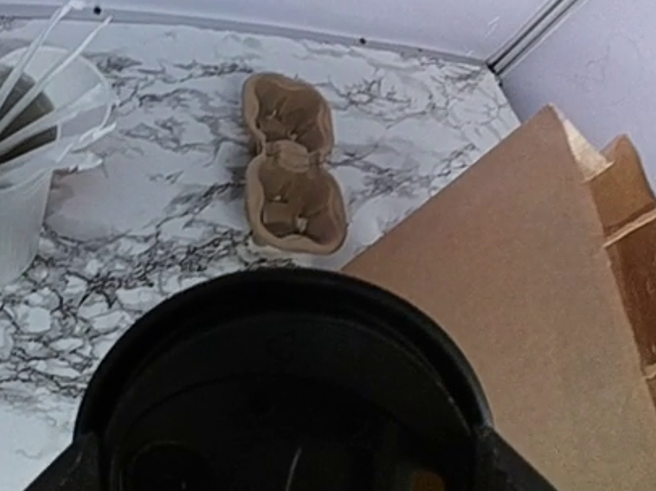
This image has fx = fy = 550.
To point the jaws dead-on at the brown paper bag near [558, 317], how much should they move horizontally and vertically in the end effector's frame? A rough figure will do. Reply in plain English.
The alignment correction needed for the brown paper bag near [558, 317] in gripper coordinates is 15 cm to the right and 9 cm down.

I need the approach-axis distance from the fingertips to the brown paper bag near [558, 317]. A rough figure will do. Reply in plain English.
The gripper's remaining advance to be level with the brown paper bag near [558, 317] is 14 cm.

